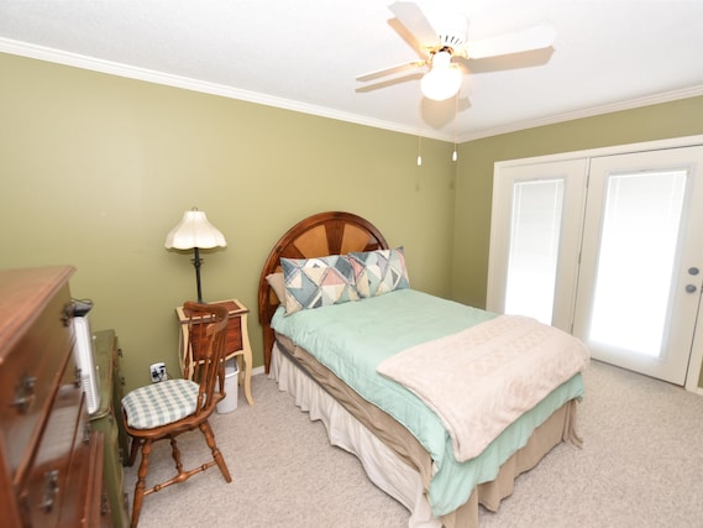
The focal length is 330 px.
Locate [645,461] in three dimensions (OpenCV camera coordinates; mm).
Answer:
(1756, 1179, 1926)

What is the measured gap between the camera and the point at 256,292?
2.88 metres

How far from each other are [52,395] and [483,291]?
401cm

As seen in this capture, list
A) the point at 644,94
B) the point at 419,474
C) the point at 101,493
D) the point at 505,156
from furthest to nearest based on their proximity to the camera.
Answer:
the point at 505,156 → the point at 644,94 → the point at 419,474 → the point at 101,493

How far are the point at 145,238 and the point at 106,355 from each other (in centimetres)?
93

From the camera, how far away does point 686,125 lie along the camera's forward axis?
2.53m

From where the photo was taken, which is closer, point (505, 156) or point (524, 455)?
point (524, 455)

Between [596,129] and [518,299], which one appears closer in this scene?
[596,129]

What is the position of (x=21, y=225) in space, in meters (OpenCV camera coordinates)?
(-2.01, -0.24, 2.02)

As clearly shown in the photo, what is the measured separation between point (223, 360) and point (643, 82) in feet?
11.4

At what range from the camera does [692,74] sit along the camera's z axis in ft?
7.33

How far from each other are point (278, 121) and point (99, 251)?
1.68 metres

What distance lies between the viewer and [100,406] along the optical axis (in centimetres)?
130

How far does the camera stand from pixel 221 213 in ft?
8.68

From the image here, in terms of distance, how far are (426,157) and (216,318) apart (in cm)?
302

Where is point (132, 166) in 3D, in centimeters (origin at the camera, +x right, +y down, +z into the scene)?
(-151, -68, 228)

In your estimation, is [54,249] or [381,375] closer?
[381,375]

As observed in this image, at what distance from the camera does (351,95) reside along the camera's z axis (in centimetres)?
269

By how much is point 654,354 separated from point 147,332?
4.18 m

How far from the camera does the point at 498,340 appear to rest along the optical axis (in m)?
1.90

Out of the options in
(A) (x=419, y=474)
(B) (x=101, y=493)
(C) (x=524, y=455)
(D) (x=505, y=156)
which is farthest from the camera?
(D) (x=505, y=156)

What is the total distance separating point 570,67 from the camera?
2.14 metres

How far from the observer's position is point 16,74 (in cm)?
193
